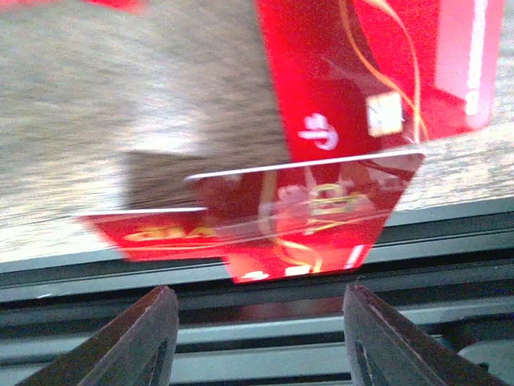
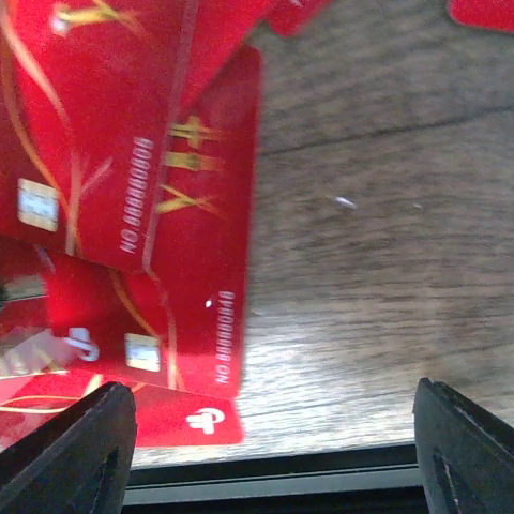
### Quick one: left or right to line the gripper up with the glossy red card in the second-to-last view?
right

